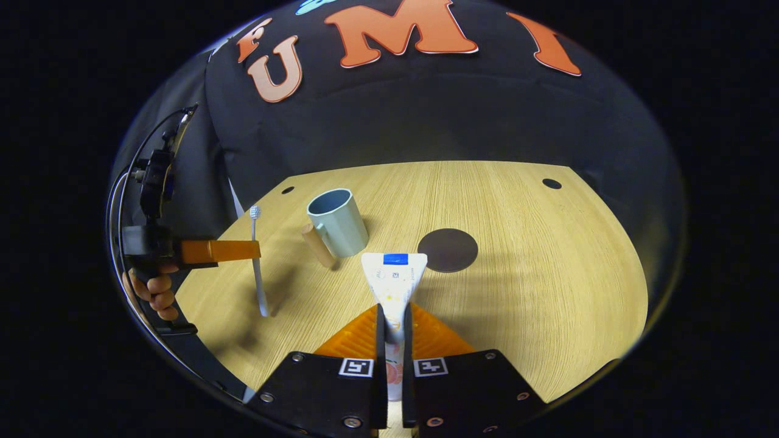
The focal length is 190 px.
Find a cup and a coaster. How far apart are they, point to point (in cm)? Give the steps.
Cup: pixel (339, 220), depth ≈ 28.2 cm
Coaster: pixel (447, 249), depth ≈ 29.2 cm
Offset across the image ≈ 17.3 cm
Depth offset = 29.2 − 28.2 = 1.0 cm
Total distance = √(offset across the image² + depth offset²) = √(17.3² + 1.0²) = 17.3 cm
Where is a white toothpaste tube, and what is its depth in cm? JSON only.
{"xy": [395, 276], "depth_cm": 14.2}
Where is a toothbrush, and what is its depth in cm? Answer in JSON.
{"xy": [260, 294], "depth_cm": 23.8}
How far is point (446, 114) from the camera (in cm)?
45.2
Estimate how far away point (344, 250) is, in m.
0.321
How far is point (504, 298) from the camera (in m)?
0.204
